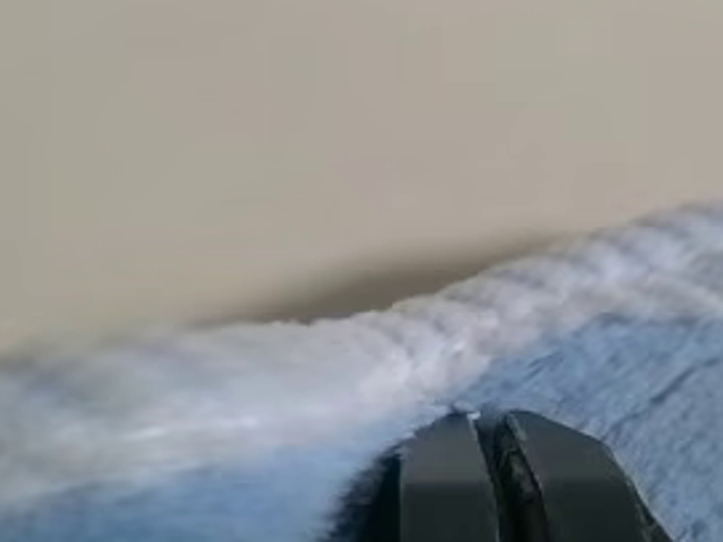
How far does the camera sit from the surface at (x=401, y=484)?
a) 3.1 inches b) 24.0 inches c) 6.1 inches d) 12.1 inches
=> a
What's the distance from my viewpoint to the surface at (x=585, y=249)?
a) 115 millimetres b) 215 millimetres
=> a
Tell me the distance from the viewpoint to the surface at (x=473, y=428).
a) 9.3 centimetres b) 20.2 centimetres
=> a
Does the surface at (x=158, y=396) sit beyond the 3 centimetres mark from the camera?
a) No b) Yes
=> b
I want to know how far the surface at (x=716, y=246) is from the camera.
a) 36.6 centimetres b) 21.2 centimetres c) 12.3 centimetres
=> c
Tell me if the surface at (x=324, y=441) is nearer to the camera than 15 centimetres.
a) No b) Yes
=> b
